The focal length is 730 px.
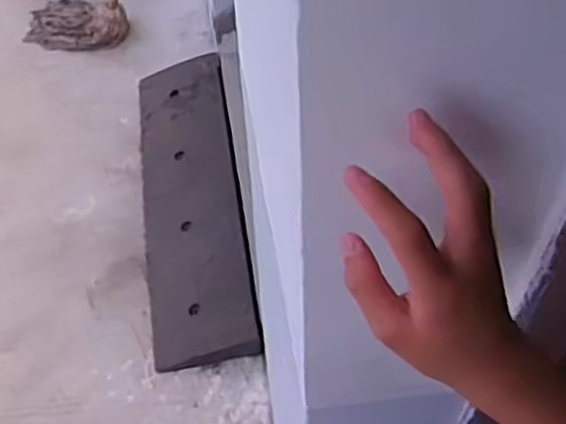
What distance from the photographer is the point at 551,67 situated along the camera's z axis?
1.429 feet

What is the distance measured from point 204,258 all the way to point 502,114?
141.8cm

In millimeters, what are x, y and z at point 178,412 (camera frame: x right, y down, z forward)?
(-233, 451, 1652)

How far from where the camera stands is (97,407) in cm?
165.8

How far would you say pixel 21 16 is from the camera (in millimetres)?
2468

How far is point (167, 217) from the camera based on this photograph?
6.451ft

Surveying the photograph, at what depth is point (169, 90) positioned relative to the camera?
2198 millimetres

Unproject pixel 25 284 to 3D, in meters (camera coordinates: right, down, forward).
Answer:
(-0.652, 0.185, 1.885)

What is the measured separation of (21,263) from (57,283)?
0.138 metres

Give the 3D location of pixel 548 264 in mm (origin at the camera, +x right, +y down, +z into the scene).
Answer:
(183, 36, 494)

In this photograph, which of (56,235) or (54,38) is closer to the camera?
(56,235)

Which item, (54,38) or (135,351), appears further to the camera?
(54,38)

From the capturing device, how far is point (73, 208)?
6.734ft

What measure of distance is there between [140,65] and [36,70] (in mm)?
322

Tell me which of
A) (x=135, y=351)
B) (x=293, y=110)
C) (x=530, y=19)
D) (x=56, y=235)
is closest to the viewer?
(x=530, y=19)

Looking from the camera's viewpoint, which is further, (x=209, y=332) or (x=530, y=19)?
(x=209, y=332)

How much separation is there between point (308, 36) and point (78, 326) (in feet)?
4.397

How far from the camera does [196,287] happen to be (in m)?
1.808

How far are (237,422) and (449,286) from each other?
1.377 metres

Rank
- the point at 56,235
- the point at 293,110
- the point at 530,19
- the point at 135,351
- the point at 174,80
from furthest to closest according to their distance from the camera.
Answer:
the point at 174,80 > the point at 56,235 > the point at 135,351 > the point at 293,110 > the point at 530,19

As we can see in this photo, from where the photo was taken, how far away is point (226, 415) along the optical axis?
165.6 cm

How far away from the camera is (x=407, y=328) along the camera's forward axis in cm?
37.4

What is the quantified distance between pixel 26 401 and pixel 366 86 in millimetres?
1373
